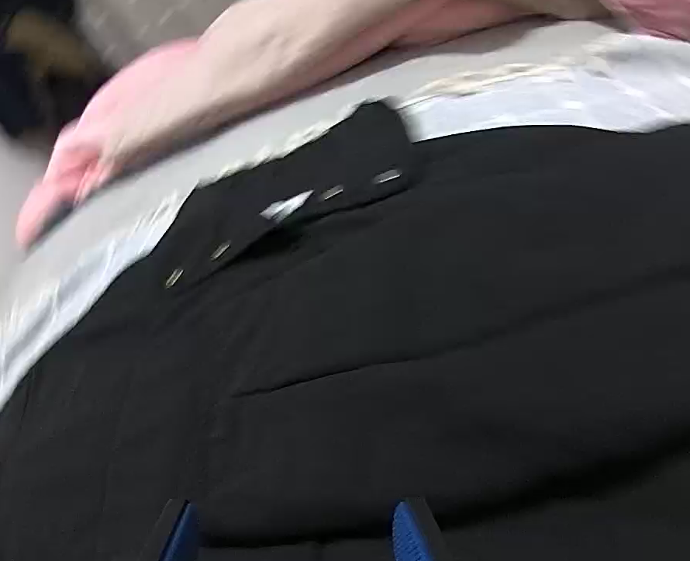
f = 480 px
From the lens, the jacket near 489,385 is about 20.5 cm away.
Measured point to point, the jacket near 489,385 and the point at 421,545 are 12.5 cm apart.
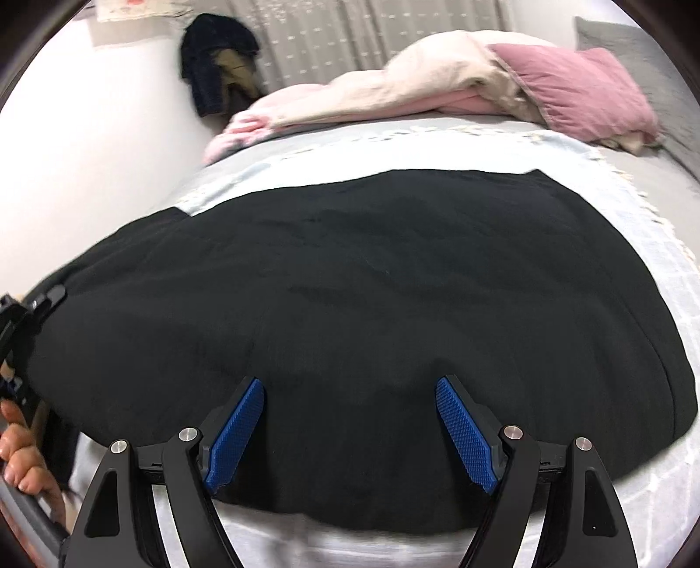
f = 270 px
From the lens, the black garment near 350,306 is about 16.0 cm away.
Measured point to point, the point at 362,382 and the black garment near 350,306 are 4.9 cm apart.
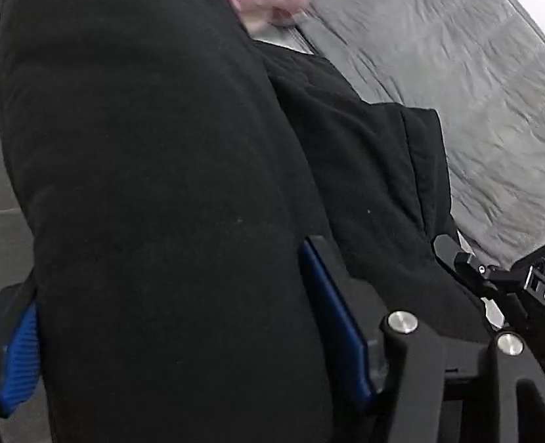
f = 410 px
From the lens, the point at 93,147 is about 9.6 cm away.
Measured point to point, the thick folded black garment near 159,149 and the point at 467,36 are 120.6 cm apart.
